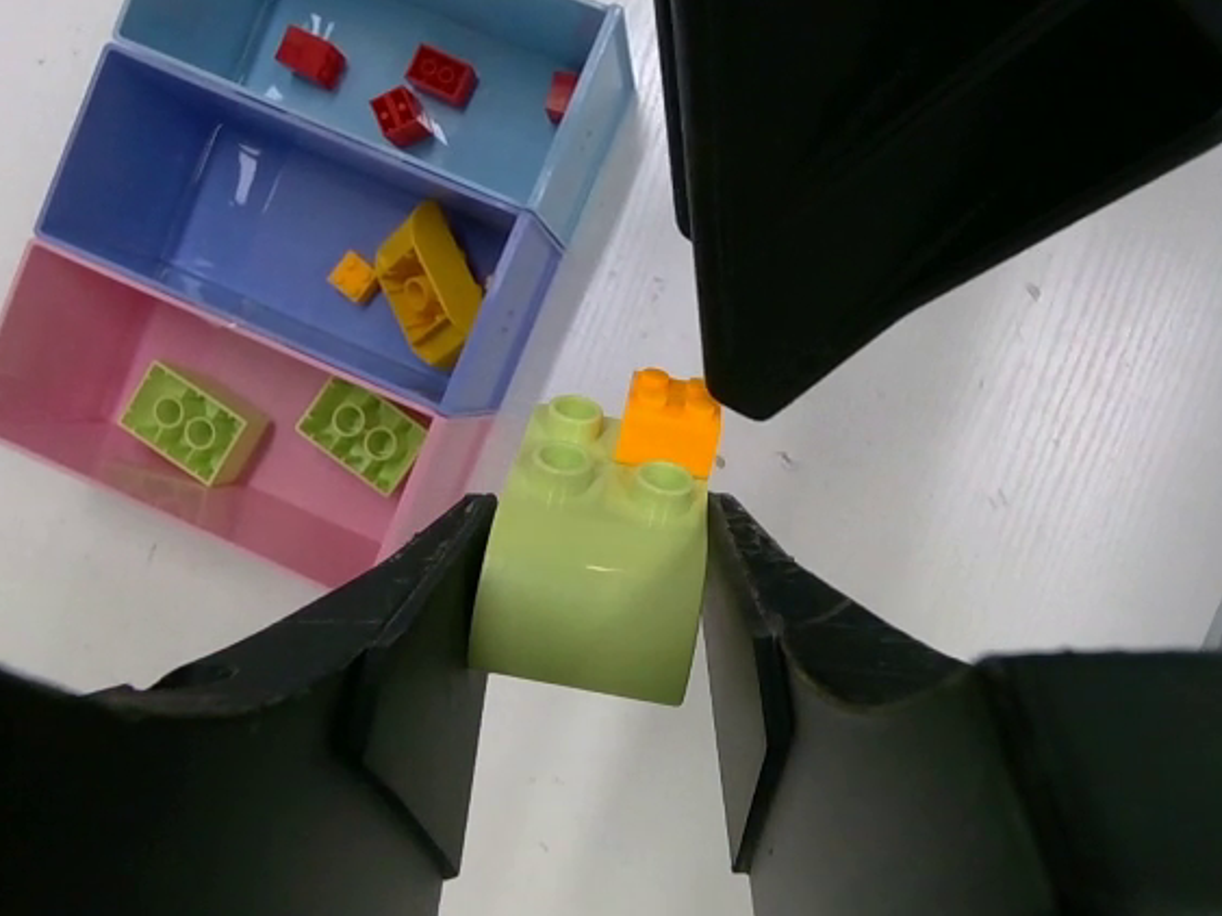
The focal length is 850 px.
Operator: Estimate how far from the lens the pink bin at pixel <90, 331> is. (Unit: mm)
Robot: 339 mm.
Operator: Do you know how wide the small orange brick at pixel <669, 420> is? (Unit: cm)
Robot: 1.6 cm.
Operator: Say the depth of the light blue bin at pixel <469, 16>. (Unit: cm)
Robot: 33.7 cm.
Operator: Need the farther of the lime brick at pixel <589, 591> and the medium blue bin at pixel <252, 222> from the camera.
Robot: The medium blue bin.
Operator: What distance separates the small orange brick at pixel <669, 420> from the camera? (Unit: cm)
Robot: 13.8 cm.
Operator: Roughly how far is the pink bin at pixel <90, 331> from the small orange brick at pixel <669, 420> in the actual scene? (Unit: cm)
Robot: 30.2 cm.
